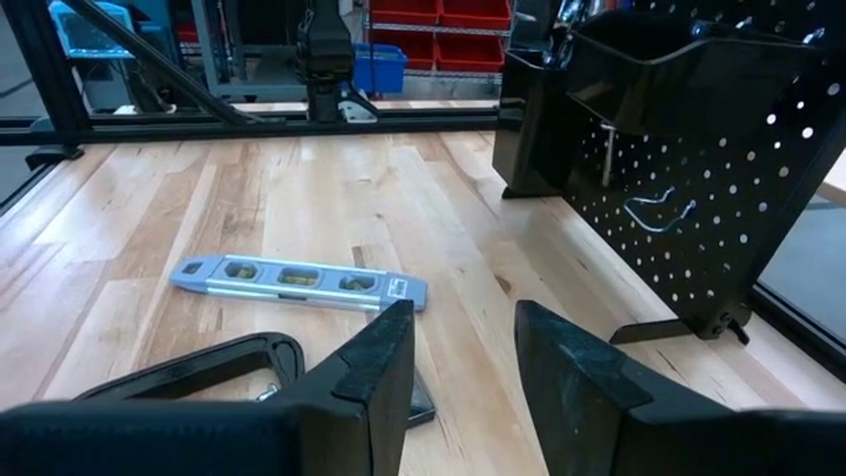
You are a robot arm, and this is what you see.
Input: Right or left: which way to slide the gripper toward the blue-silver level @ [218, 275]?
Output: left
Input: Distance from the jaw tips to the blue-silver level along the approach axis in inches?
Output: roughly 9.6 in
